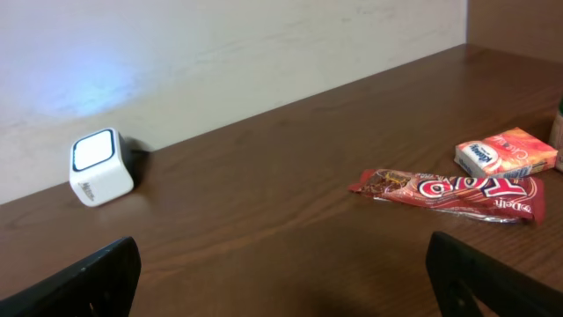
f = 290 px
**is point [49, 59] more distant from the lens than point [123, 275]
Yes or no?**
Yes

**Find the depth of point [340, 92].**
Roughly 58.7 cm

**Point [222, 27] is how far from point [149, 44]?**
Roughly 13.3 cm

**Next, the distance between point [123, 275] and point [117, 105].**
Roughly 54.7 cm

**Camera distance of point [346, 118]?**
Roughly 49.6 cm

